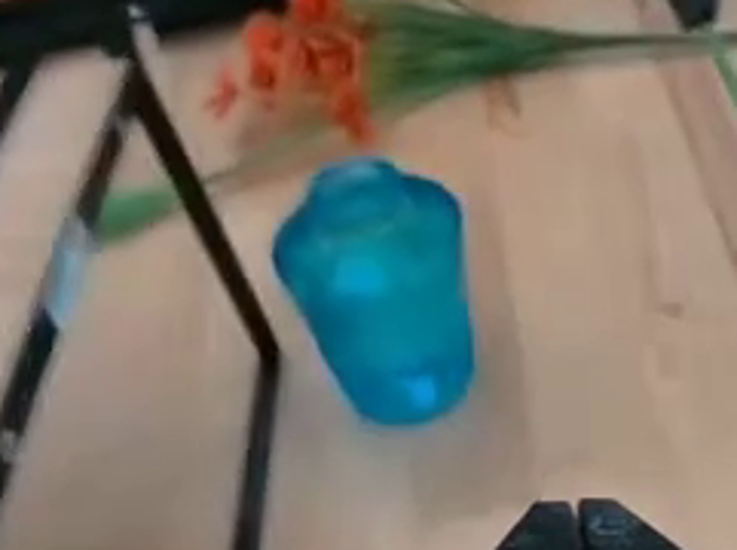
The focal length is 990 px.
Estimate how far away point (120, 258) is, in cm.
51.2
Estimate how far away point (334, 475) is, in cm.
38.8
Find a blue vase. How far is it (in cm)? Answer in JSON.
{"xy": [371, 236], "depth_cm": 34.5}
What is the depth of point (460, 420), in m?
0.394
